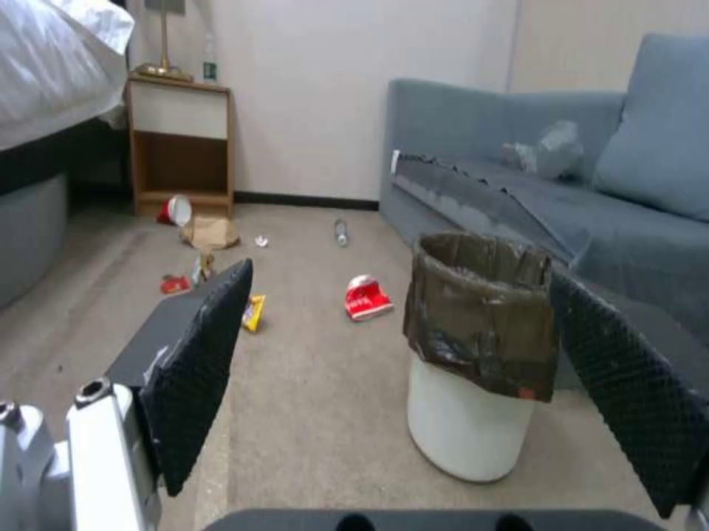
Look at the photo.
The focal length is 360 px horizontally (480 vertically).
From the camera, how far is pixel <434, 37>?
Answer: ~1.872 meters
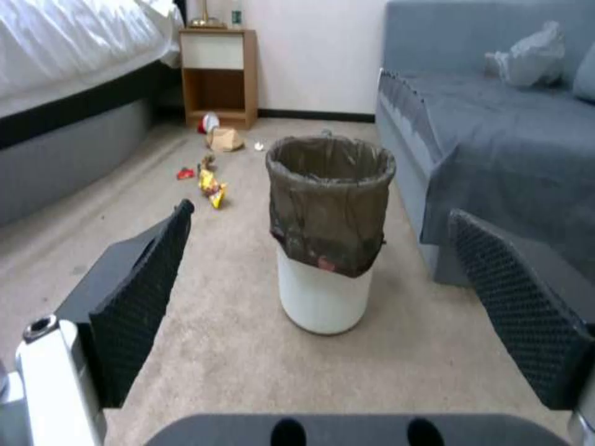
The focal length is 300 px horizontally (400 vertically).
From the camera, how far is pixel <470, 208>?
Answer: ~0.618 meters
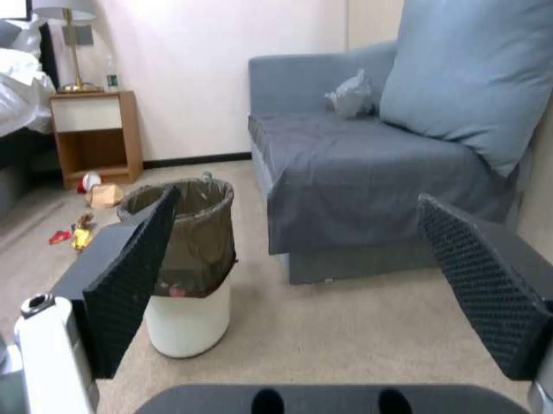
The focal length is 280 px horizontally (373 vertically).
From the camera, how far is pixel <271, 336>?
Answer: ~0.648 meters
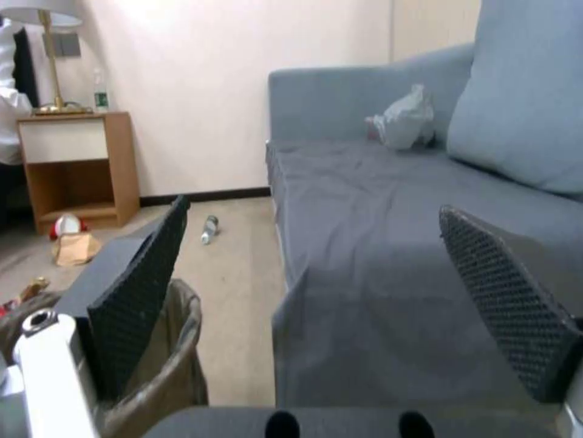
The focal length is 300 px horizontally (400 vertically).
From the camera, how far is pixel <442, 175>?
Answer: ~0.734 meters
